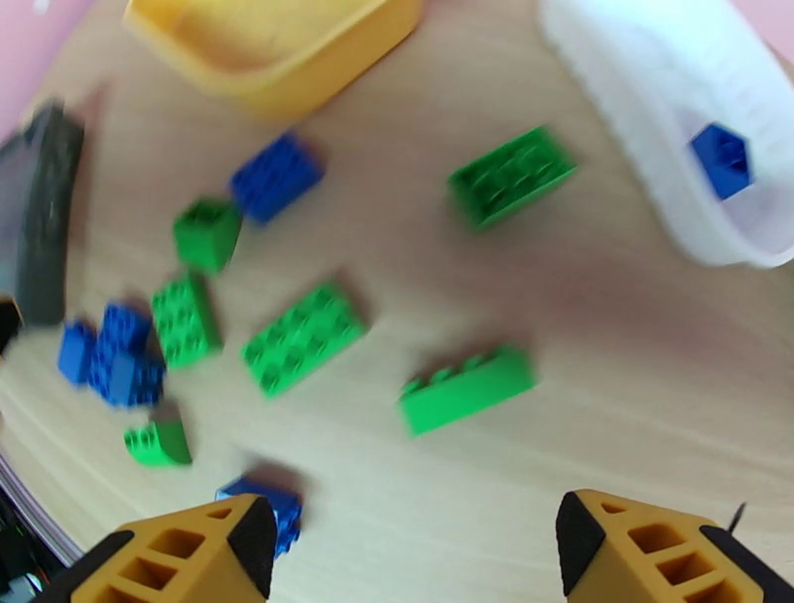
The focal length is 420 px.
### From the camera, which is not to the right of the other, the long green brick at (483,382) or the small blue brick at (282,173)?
The small blue brick.

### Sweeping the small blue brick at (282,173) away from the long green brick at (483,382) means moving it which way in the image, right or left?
Left.

